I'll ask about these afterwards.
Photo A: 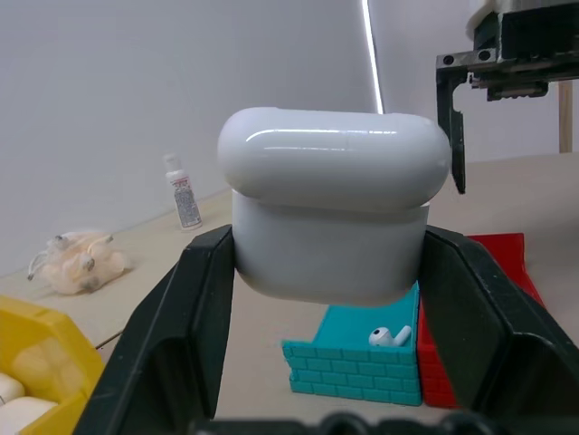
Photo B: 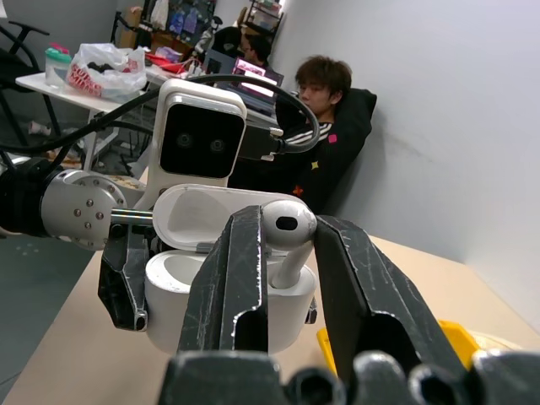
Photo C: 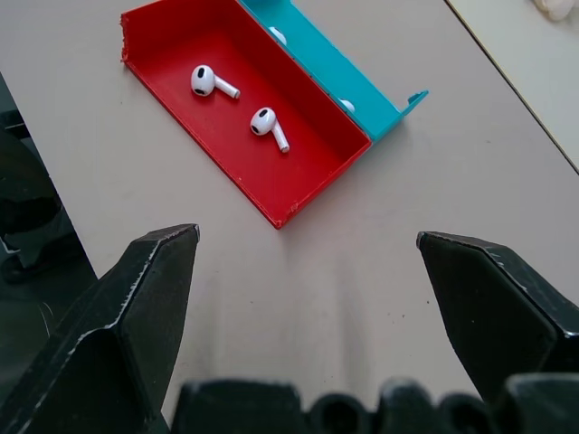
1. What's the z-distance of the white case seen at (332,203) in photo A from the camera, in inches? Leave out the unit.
3.1
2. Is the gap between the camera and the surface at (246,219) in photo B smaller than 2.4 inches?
No.
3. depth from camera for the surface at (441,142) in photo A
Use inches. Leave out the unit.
2.9
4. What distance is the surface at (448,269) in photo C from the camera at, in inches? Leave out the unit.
3.4
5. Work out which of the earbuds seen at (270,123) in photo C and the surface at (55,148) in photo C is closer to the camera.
surface at (55,148) in photo C
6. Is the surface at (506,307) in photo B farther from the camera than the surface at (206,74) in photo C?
Yes.
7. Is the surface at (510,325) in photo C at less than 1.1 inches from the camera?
No.
